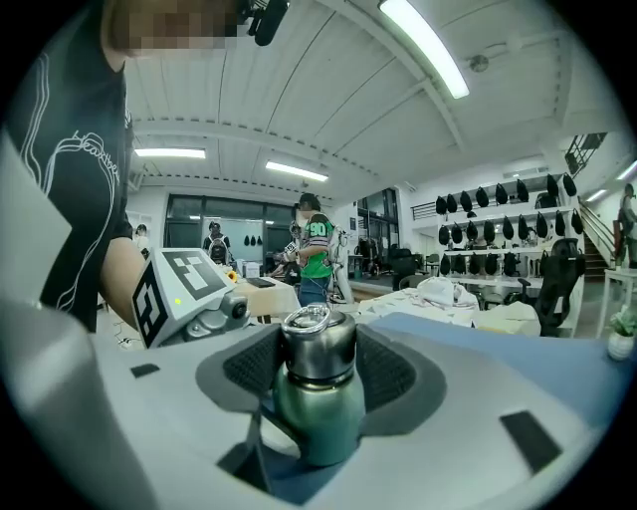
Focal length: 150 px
Question: From where the camera stands, is the lid @ <318, 344> or the spot at <235, 147> closer?
Answer: the lid @ <318, 344>

Question: Depth reading at the spot at <333, 189>?
Answer: 3.91 metres

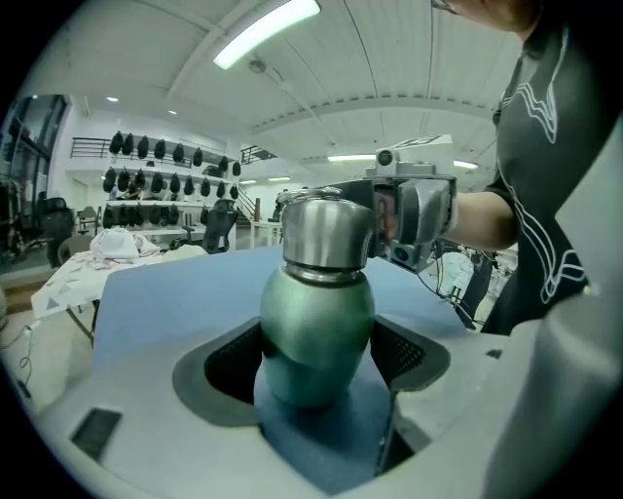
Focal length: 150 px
Question: From where the camera stands, is the green bottle @ <317, 322> or the spot at <418, 256> closer?
Answer: the green bottle @ <317, 322>

Question: Depth reading at the spot at <393, 144>?
Answer: 2.68 metres

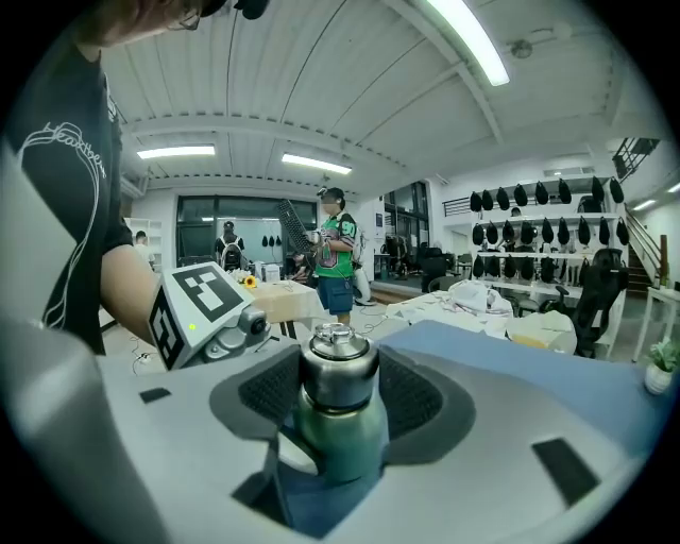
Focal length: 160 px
Question: From where the camera stands, is the spot at <241, 179> or the spot at <241, 163> closer?
Answer: the spot at <241, 163>

Question: Depth reading at the spot at <301, 182>?
Answer: 3.56 metres

